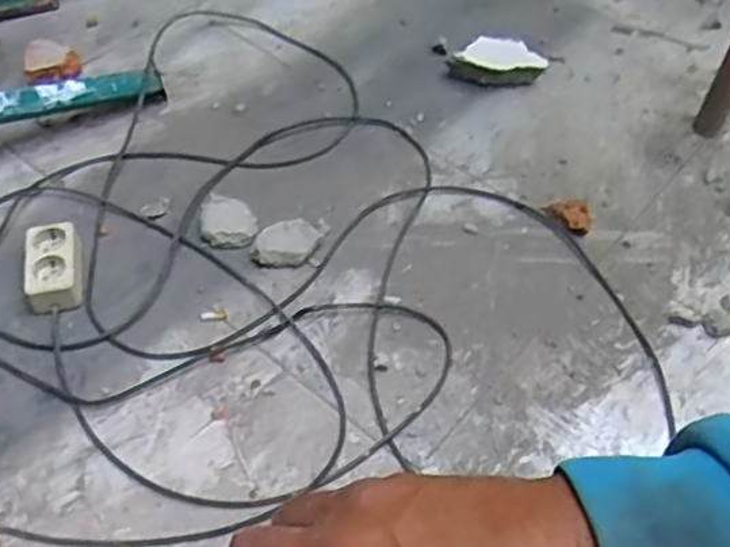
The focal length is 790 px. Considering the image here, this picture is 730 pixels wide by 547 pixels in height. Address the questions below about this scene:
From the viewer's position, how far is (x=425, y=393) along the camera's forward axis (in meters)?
0.88

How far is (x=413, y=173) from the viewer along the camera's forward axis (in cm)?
110.1

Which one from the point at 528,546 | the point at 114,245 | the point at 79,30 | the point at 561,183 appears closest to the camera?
the point at 528,546

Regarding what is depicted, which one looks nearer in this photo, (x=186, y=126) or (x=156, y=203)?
(x=156, y=203)

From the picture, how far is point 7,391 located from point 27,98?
1.355ft

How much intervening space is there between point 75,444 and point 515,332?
509mm

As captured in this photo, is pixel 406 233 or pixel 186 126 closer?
pixel 406 233

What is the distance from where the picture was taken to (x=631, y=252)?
3.403ft

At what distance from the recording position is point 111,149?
110.5cm

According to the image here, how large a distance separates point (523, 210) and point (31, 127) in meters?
0.70

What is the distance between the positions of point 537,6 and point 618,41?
0.16 meters

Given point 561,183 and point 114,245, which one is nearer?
point 114,245

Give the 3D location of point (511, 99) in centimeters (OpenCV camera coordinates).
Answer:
(22.7, -27.1, 122.0)

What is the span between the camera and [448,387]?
0.89 m

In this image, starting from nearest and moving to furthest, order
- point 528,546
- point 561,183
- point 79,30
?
point 528,546 < point 561,183 < point 79,30

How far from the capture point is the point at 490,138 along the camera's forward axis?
1.16m

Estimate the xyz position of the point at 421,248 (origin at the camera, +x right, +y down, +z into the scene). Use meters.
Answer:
(0.074, -0.032, 1.018)

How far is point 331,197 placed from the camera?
1.05m

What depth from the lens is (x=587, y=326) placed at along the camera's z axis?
954 mm

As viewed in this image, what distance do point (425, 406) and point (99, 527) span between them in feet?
1.16

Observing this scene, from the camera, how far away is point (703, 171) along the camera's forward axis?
113.6cm

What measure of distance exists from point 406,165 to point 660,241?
0.36 m

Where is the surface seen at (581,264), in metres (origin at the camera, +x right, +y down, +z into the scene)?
(0.279, -0.011, 1.009)
